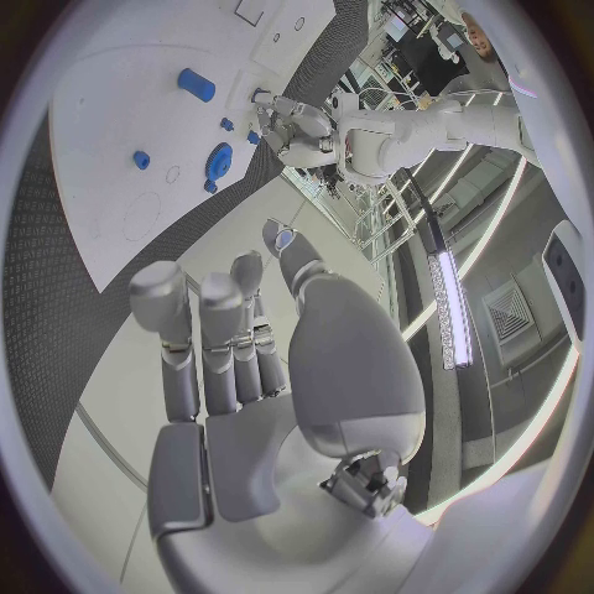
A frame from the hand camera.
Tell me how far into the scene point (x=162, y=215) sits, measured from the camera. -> Close to 211 mm.
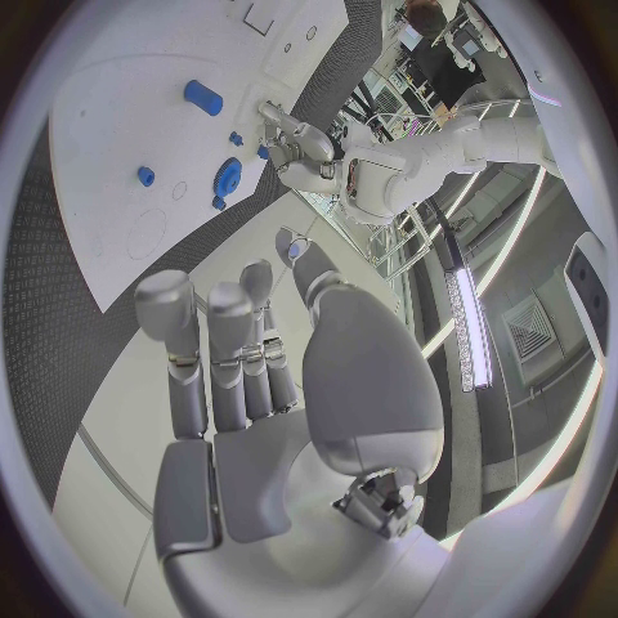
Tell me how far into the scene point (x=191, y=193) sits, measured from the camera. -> Close to 208 mm.
